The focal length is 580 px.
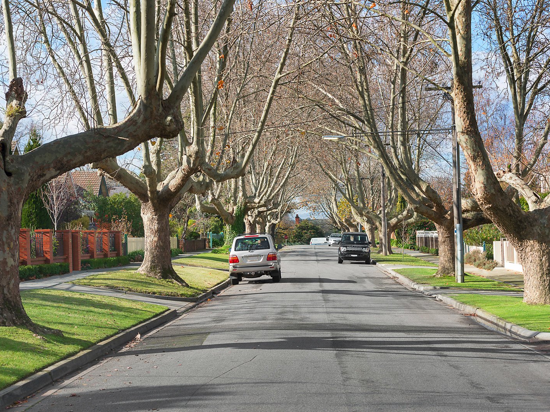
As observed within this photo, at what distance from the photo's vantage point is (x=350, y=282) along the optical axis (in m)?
23.5

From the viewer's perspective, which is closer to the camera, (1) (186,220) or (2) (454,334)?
(2) (454,334)

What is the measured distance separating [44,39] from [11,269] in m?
7.33

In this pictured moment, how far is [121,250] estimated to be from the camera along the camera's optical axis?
3215cm

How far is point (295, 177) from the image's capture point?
6860cm

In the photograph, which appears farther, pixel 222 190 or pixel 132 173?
pixel 222 190

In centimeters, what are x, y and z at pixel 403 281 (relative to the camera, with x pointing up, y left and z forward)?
(-320, -545, 2454)

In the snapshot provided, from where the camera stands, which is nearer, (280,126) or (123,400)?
(123,400)

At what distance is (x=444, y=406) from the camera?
6147 millimetres

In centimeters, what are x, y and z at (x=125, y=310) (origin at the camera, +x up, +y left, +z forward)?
(-248, 354, 1368)

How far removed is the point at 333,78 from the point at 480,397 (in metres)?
20.7

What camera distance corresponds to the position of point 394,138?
88.8ft

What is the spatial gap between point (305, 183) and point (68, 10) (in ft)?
199

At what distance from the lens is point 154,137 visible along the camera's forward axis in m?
11.3

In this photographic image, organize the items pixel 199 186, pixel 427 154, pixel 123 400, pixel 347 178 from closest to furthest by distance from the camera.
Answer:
pixel 123 400
pixel 199 186
pixel 427 154
pixel 347 178

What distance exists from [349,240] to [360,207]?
1100 cm

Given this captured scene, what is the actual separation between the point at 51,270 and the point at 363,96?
13742mm

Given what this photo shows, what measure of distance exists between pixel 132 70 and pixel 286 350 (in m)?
8.52

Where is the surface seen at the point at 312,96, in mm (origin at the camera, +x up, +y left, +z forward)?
(5378, -1839, 28493)

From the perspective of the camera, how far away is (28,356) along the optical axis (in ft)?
26.8

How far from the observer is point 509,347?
9.81 metres

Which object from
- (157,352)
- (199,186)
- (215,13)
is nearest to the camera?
(157,352)

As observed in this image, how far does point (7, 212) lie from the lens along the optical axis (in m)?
9.41
